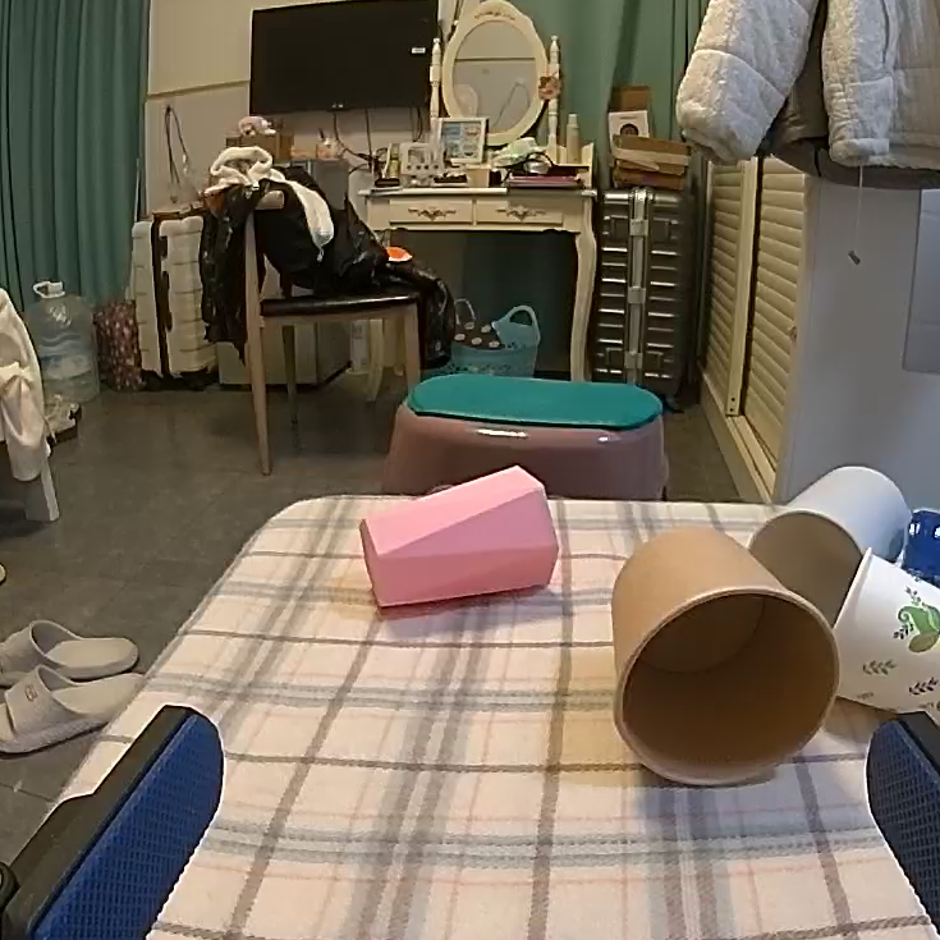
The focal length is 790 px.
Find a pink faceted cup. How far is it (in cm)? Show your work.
Position in the image: (461, 539)
Opposite edges: (367, 570), (553, 521)
Apparent size = sqrt((553 - 367)**2 + (570 - 521)**2) = 192 px
Physical size ~ 10.2 cm
Depth = focal length * physical size / apparent size = 790 * 10.2 / 192 = 42.0 cm
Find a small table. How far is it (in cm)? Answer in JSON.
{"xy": [522, 897], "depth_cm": 24.5}
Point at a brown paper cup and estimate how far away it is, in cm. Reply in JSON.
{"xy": [720, 656], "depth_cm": 36.1}
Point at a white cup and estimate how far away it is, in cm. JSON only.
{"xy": [835, 528], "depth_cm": 37.8}
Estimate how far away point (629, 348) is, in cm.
245.5
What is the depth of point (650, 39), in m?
2.458
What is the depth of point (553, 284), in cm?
255.8
